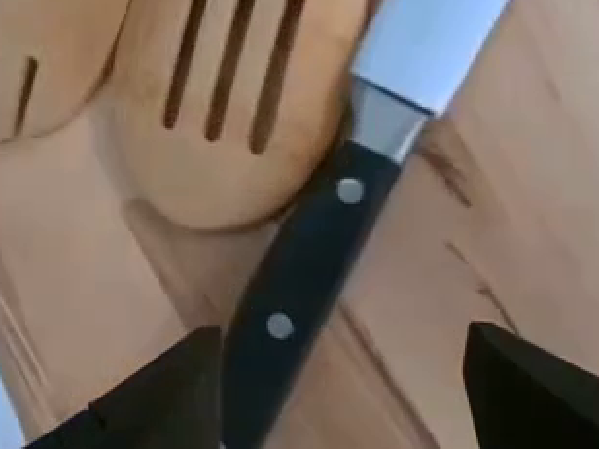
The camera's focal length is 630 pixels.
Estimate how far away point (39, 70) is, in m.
0.17
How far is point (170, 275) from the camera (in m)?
0.17
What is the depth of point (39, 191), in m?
0.18
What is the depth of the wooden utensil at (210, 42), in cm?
16.7
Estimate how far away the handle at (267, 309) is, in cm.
15.4
